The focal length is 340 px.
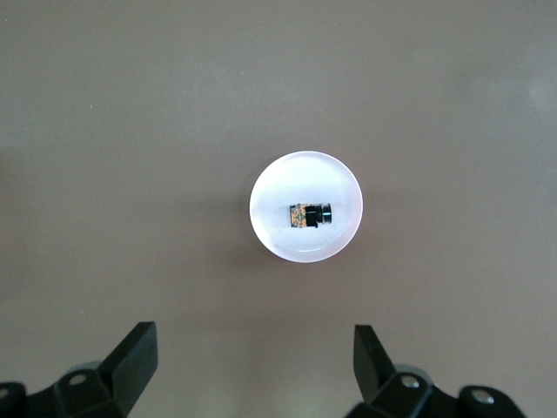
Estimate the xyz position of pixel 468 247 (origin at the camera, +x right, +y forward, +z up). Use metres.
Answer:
(0.334, 0.593, -0.066)

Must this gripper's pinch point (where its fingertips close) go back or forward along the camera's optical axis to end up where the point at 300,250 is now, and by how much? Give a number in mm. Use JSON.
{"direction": "forward", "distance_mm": 414}

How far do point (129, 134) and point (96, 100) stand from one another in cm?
7.0

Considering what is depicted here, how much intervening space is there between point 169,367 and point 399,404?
0.610 meters

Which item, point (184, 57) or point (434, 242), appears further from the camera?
point (434, 242)

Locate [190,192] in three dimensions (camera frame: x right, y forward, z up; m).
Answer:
(-0.148, 0.552, 0.029)

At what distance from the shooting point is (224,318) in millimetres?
595

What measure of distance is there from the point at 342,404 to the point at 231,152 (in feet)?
1.682

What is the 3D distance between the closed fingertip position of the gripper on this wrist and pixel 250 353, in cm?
49.1

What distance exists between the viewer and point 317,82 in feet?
1.734

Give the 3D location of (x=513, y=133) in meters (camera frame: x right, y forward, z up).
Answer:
(0.391, 0.559, 0.129)

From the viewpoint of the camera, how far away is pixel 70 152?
531 millimetres

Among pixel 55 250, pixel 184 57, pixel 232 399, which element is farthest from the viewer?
pixel 232 399

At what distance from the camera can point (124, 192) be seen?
54.7 cm

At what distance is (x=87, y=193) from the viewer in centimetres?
54.4

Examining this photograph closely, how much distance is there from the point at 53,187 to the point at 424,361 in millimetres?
720

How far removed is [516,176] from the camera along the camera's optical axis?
0.573m

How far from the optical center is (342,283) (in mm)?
594

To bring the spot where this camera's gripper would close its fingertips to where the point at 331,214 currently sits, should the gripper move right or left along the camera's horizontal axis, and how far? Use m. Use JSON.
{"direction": "right", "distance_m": 0.092}

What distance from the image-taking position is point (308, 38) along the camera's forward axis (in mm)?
516

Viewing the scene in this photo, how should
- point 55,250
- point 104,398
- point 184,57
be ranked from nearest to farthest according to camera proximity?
point 104,398
point 184,57
point 55,250

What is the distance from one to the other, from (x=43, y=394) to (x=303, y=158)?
47.6 centimetres

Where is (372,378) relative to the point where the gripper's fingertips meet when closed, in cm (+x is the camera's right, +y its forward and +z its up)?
(4.4, -4.5, 0.0)

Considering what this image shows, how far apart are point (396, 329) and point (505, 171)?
1.099 feet

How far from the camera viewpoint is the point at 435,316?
0.614 m

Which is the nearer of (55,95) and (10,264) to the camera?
(55,95)

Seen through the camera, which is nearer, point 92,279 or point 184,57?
point 184,57
